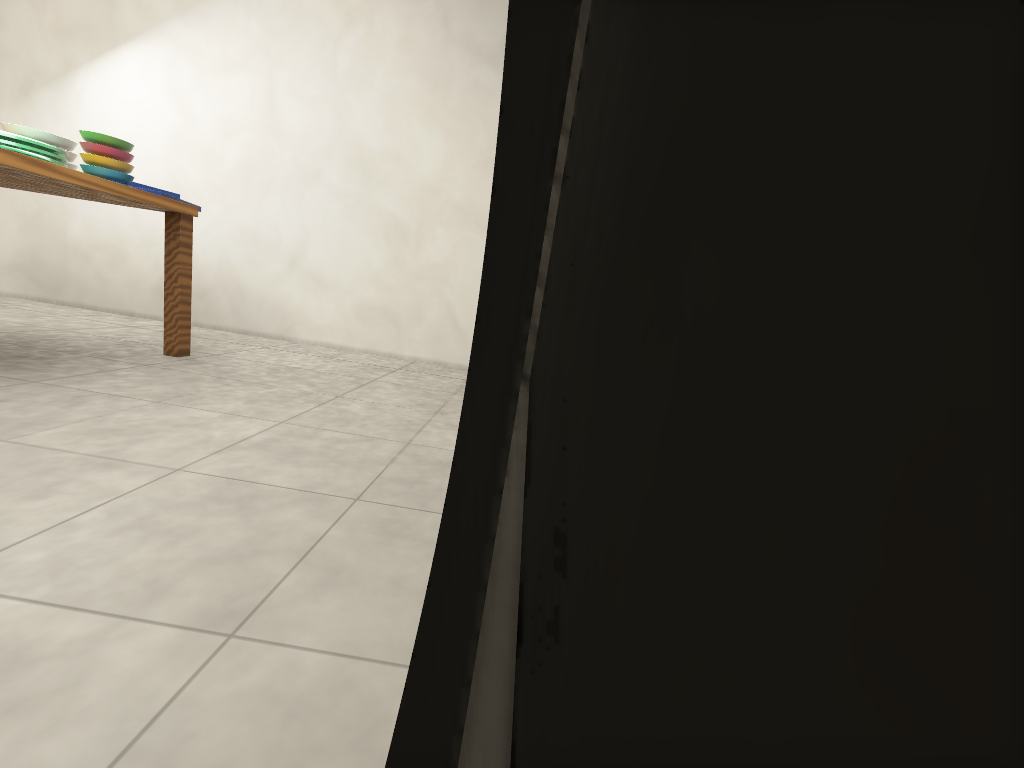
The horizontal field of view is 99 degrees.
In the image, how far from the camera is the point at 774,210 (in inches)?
4.42

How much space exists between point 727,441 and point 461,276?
3127 mm

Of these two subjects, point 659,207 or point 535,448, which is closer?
point 659,207

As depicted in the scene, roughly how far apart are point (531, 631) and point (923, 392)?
0.531 m

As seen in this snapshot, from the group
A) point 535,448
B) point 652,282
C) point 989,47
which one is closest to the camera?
point 989,47

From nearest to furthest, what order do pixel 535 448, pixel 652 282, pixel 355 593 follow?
pixel 652 282
pixel 355 593
pixel 535 448

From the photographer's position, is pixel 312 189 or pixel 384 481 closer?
pixel 384 481

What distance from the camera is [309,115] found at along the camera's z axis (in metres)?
2.979

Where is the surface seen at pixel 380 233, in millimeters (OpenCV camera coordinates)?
(-935, -1070, 3091)

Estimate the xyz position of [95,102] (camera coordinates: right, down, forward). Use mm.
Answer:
(-2904, -1962, 3031)

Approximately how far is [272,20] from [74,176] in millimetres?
2095

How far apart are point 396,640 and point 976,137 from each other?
0.771m

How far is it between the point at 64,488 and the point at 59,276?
11.593 feet

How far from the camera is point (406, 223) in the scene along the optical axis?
3.070 metres

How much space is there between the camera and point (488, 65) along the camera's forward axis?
9.423 ft

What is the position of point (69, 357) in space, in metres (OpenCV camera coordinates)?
(-1.950, -0.117, 1.916)

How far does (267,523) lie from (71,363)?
1.674 m

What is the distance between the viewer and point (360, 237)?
3102mm

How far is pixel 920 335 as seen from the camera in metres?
0.065

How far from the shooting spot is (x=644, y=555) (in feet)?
0.551

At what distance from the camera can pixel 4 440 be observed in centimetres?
108.5

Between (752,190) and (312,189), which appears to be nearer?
(752,190)

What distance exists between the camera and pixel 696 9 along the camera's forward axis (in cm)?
21.9
